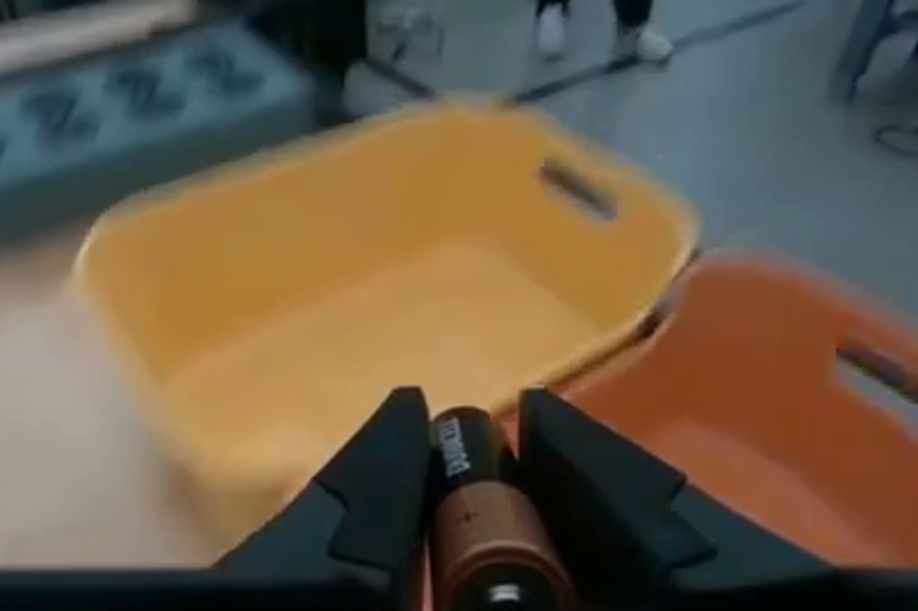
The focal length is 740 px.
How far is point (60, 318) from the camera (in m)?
0.343
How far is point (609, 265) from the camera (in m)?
0.301
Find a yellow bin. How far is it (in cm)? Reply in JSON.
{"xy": [436, 251], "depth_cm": 37.1}
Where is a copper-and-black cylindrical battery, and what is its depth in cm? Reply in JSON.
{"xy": [502, 582], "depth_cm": 6.7}
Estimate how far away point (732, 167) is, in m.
2.043
